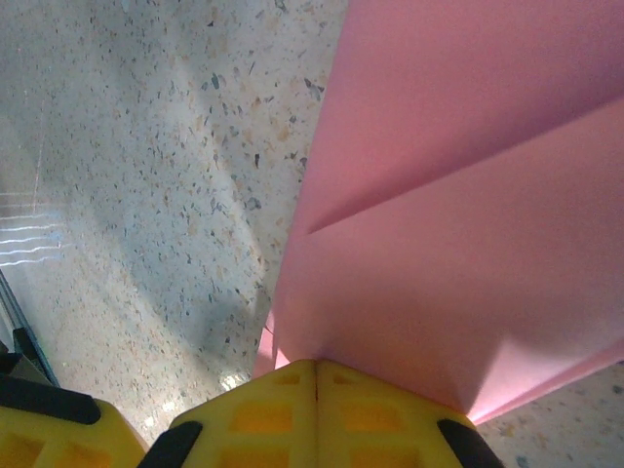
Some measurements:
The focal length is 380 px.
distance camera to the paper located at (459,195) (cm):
6
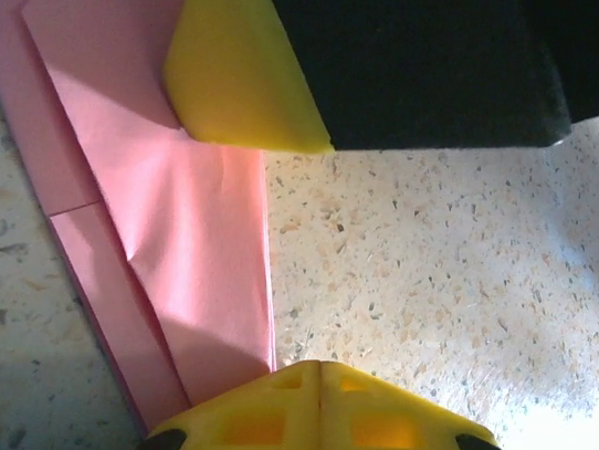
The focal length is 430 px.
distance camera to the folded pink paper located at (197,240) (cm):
9
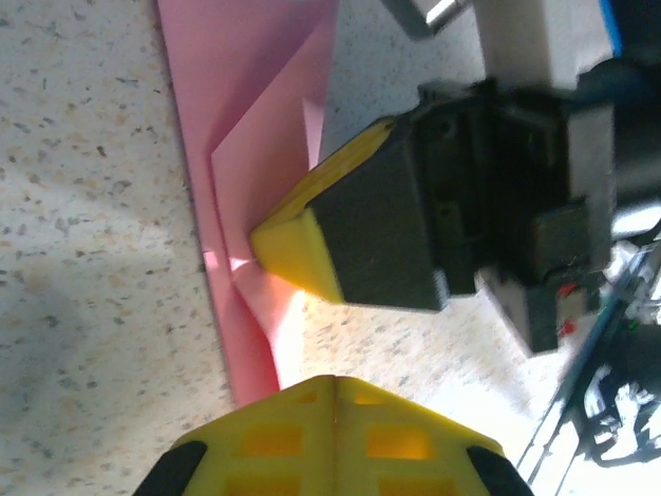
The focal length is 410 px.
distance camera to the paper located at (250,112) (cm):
16
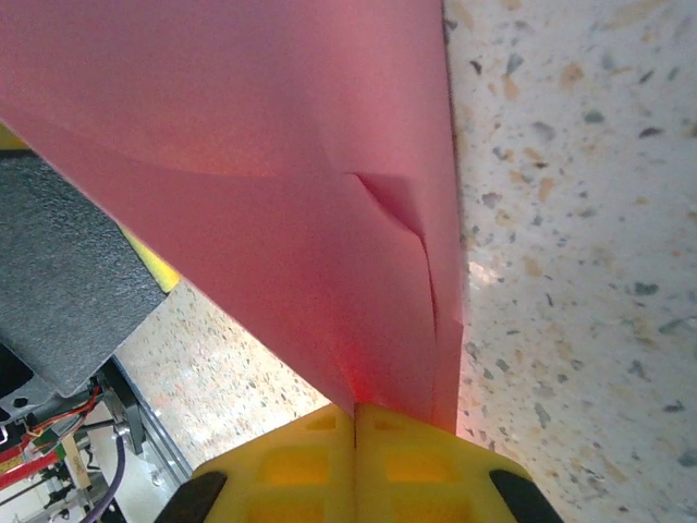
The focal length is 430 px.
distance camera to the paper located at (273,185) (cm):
8
